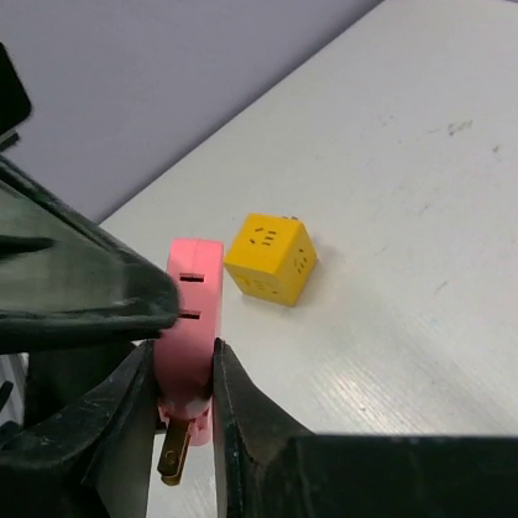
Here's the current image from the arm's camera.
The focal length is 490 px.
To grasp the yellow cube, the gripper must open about 7.9 cm.
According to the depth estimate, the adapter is 13.7 cm from the camera.
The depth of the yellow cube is 42.6 cm.
